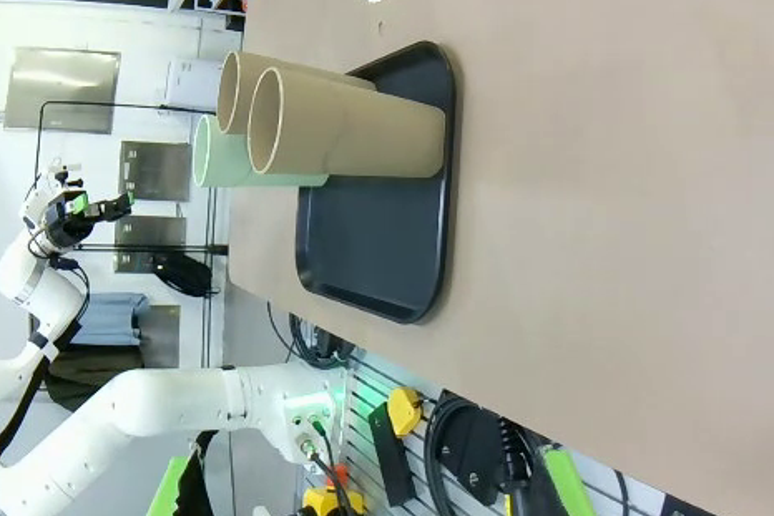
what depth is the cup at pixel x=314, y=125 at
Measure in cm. 44.0
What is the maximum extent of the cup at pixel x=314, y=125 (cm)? 16.7
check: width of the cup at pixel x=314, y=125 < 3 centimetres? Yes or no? No
